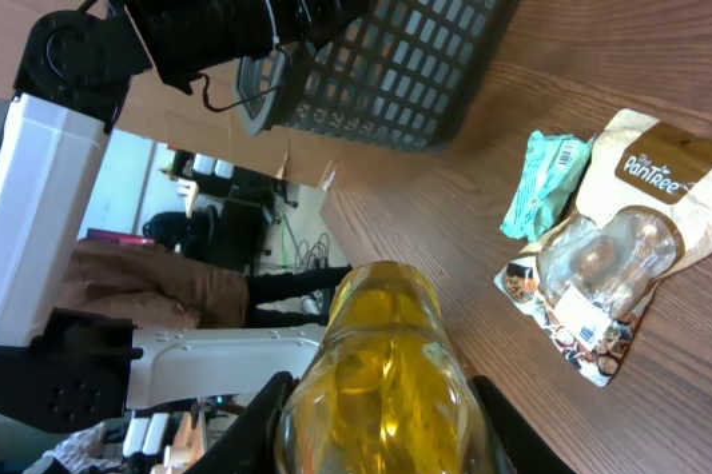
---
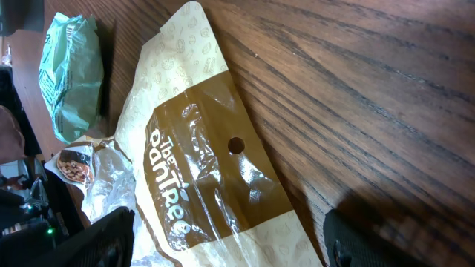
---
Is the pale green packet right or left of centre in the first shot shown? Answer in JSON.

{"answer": "right"}

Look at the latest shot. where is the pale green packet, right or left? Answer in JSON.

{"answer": "left"}

